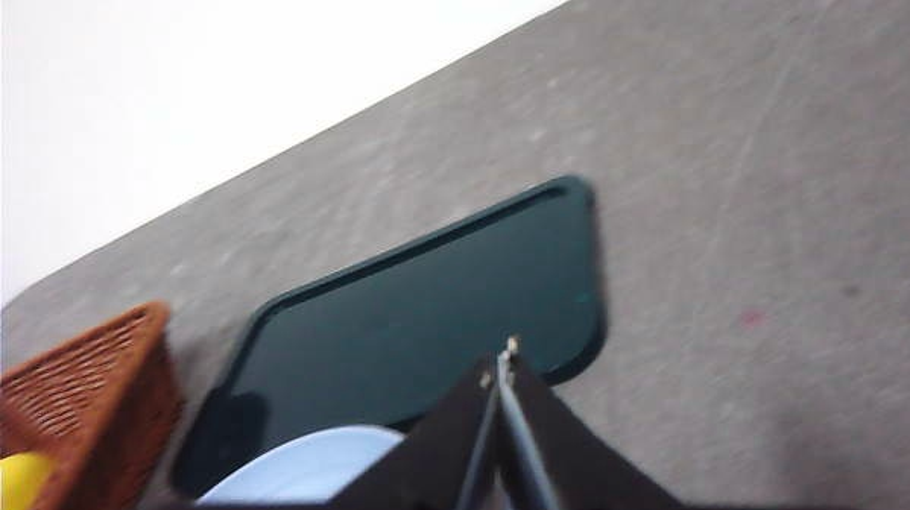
1. Moving the gripper left: does that take it toward the lemon @ x=25, y=469? Return JSON.
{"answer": true}
2. Must the basket @ x=96, y=404 go left or right to be in the horizontal centre of the picture? Return JSON.
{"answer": "right"}
3. Along the gripper's pointing axis, does a displacement of 4 inches leave the fingertips short of the plane level with the basket @ x=96, y=404? Return JSON.
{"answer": true}
